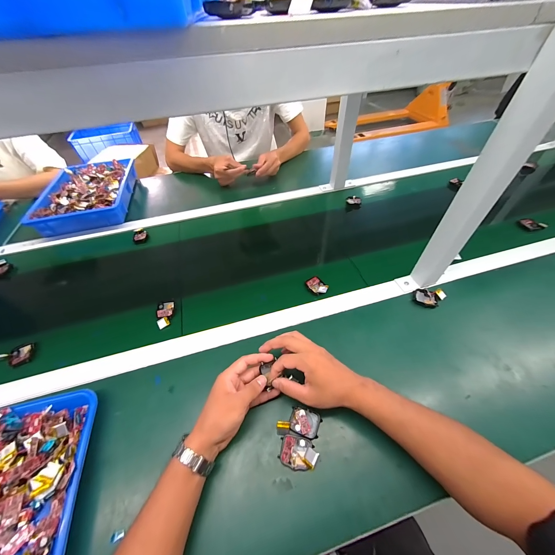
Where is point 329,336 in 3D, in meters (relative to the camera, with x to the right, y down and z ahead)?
(0.097, 0.111, 0.453)

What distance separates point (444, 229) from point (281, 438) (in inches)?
17.48

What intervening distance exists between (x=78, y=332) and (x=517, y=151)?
81.7cm

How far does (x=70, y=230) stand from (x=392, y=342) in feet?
2.810

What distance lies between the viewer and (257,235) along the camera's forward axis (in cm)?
113.3

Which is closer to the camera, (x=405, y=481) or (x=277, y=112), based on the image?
(x=405, y=481)

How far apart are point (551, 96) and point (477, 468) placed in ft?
1.385

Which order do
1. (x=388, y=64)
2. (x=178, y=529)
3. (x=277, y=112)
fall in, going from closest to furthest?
(x=388, y=64), (x=178, y=529), (x=277, y=112)

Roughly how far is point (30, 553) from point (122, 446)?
0.122 meters

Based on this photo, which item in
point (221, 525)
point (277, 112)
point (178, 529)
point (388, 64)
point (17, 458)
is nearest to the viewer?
point (388, 64)

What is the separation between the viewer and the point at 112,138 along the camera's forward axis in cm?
208.7

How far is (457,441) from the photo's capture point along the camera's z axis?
29.0 cm

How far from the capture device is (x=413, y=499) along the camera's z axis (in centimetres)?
30.8

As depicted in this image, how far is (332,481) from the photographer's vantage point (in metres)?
0.329

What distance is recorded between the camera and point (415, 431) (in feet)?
0.996

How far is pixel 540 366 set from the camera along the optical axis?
403 millimetres

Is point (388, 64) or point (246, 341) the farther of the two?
point (246, 341)

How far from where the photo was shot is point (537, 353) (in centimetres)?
41.3

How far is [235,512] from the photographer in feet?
1.004

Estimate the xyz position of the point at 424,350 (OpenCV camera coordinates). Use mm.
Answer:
(267, 131, 435)

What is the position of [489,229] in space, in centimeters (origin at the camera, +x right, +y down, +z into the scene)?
(57.8, -13.0, 65.5)

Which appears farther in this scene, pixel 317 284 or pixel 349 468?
pixel 317 284

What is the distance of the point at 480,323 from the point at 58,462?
716mm
